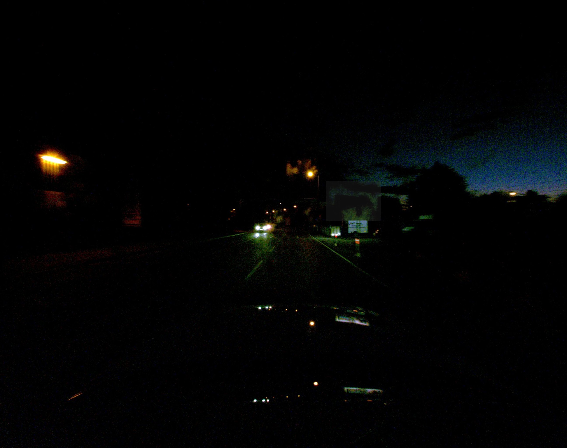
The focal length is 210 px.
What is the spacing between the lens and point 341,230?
24907mm

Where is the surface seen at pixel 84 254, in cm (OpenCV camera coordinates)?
(-898, 138, 938)

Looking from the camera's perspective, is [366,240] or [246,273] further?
[366,240]

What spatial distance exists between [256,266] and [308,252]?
4.23 metres

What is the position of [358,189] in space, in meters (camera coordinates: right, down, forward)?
(7.55, -3.51, 22.62)

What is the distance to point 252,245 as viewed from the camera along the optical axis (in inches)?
601

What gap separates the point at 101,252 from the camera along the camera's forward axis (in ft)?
33.3

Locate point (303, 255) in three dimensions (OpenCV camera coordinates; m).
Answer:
(0.76, 1.56, 10.36)

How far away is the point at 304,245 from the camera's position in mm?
14983

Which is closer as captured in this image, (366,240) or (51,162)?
(51,162)

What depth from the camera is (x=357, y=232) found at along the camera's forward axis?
79.8 ft

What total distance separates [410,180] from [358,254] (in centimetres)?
2124

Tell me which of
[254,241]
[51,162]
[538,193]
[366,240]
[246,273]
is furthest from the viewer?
[538,193]

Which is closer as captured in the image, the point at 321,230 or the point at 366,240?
the point at 366,240

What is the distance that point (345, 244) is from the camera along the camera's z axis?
16.4 m

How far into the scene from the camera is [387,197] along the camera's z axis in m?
40.6

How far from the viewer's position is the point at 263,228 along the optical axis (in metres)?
40.9

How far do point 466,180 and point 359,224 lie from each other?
503 inches

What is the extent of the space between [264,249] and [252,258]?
332cm

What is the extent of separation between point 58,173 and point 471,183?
50.4 meters

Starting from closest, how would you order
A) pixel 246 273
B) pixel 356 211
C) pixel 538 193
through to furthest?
pixel 246 273
pixel 356 211
pixel 538 193

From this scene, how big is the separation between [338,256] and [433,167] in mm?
21681

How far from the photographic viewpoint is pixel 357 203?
2261cm
